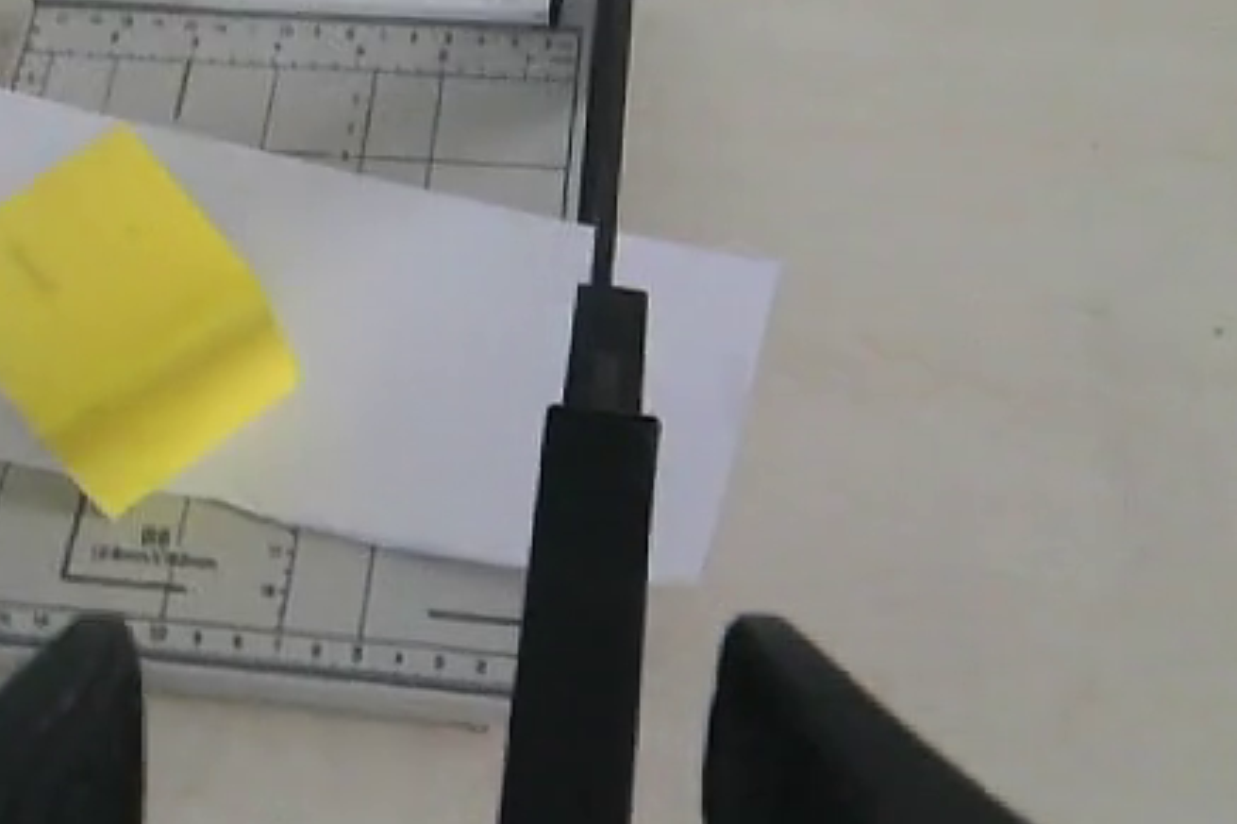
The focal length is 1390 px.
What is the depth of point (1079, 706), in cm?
36.6
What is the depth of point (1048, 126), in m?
0.442
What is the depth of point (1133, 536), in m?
0.384
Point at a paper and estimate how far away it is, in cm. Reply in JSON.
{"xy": [111, 312], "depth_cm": 32.7}
